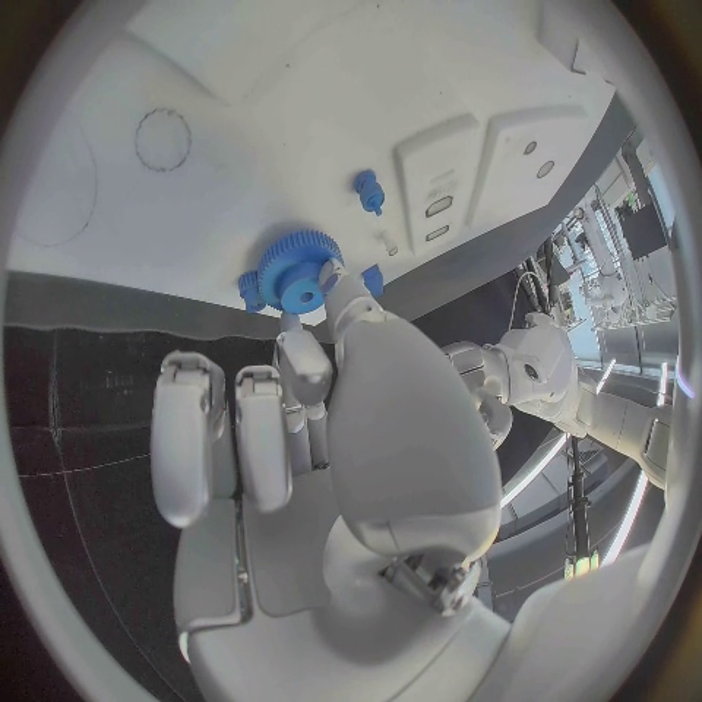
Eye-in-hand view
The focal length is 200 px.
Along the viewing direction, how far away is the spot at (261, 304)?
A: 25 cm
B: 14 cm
B: 14 cm
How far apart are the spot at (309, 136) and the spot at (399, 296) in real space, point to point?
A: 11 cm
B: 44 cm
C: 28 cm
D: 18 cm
C: 28 cm
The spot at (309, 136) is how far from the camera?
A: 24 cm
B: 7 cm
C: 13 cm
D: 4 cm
B: 7 cm
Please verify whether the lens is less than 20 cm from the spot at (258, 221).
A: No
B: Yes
B: Yes
